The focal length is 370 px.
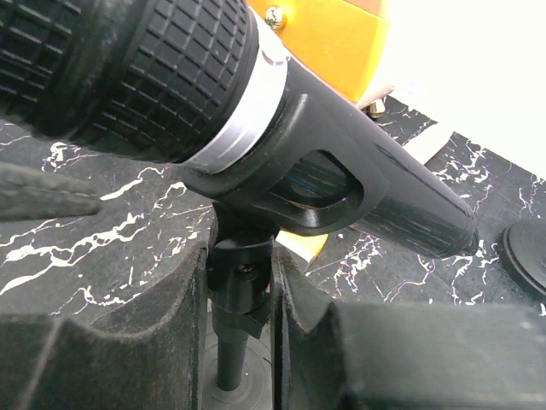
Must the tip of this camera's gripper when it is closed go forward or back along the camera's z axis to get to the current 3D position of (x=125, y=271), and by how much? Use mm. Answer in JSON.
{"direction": "forward", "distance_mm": 164}

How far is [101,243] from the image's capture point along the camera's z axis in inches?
12.85

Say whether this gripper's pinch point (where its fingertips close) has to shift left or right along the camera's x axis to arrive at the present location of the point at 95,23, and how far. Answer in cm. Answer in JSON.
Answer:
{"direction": "left", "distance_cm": 1.6}

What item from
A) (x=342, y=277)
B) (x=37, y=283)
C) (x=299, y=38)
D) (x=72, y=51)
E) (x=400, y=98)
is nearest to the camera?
(x=72, y=51)

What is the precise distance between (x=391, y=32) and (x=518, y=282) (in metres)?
0.27

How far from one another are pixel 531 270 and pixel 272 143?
15.37 inches

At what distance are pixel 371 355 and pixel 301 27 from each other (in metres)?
0.38

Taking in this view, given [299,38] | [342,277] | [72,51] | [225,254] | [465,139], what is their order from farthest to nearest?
[465,139]
[299,38]
[342,277]
[225,254]
[72,51]

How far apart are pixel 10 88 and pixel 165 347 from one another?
0.171 feet

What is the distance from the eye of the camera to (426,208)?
12.9 centimetres

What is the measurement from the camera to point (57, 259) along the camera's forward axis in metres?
0.31

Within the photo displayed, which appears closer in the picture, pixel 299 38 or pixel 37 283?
pixel 37 283

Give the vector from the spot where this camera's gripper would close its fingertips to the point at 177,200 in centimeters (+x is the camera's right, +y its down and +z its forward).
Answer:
(-8.5, -2.4, 22.4)

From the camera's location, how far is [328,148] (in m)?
0.09

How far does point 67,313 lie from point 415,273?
1.016ft

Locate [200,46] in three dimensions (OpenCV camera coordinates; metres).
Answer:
(-0.013, -0.028, 0.064)

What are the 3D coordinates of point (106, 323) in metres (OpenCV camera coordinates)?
(-0.033, 0.023, 0.071)

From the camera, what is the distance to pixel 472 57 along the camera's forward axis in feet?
1.65

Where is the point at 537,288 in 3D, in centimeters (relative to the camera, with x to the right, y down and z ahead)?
(25.5, 8.0, 36.0)

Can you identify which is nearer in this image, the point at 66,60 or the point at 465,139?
the point at 66,60

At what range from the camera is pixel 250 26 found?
2.81 inches

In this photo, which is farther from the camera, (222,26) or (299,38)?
(299,38)

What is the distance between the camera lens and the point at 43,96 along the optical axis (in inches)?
2.47

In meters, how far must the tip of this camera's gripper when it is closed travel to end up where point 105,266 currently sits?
0.21

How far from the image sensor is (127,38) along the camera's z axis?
61 millimetres

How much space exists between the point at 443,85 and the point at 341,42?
0.27 metres

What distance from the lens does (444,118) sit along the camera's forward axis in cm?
55.3
